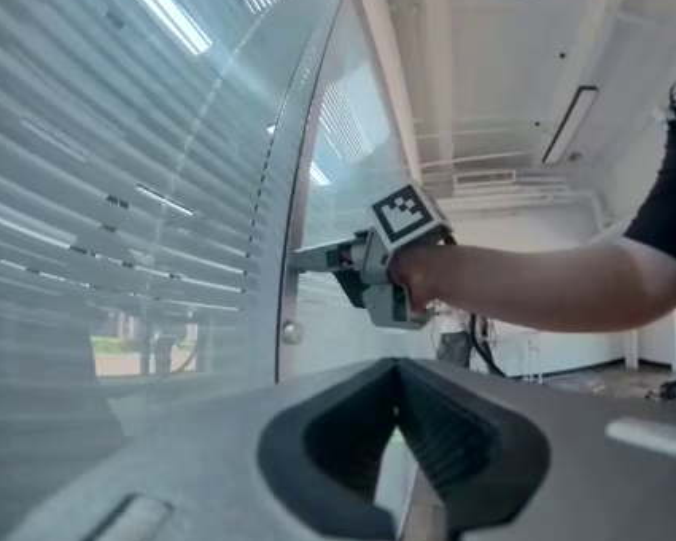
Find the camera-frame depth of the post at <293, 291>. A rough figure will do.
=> 34 centimetres
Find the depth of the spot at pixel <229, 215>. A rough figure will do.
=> 27 centimetres
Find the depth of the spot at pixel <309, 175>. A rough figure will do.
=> 39 centimetres
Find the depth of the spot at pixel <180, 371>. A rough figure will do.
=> 21 centimetres
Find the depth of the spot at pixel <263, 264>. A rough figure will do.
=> 31 centimetres
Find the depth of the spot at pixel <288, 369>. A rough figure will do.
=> 32 centimetres
